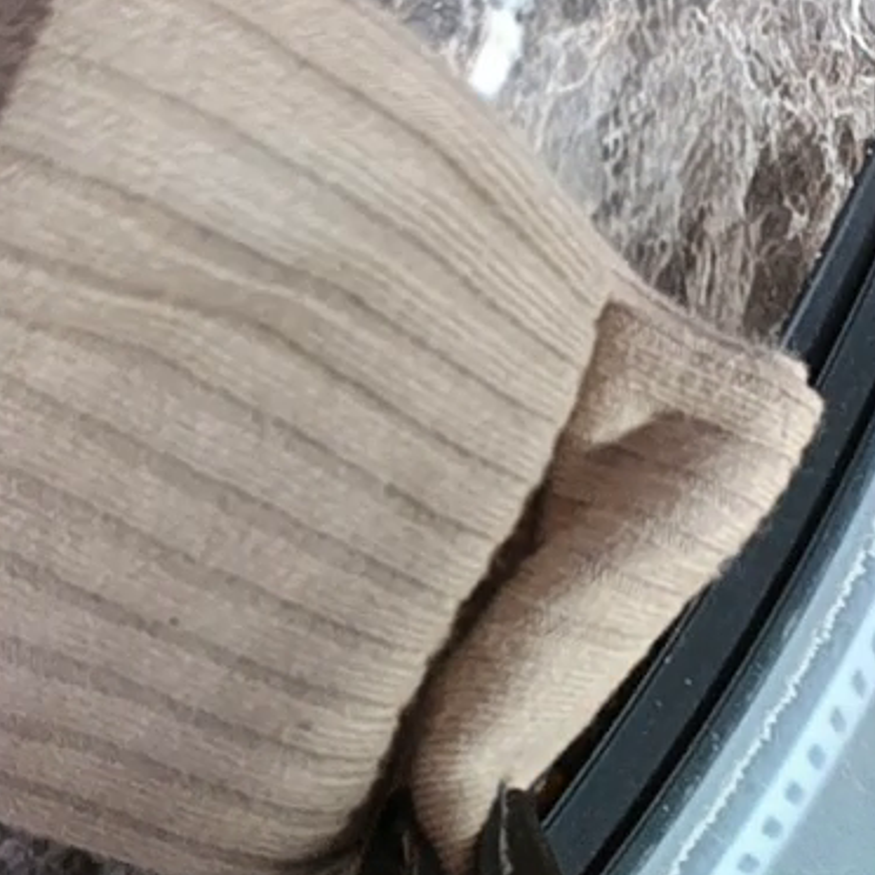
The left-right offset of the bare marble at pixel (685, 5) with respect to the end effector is 3.4 centimeters to the right.
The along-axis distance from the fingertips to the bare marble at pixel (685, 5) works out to 5.7 centimeters.
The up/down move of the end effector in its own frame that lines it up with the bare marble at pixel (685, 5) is 9.4 centimeters up.
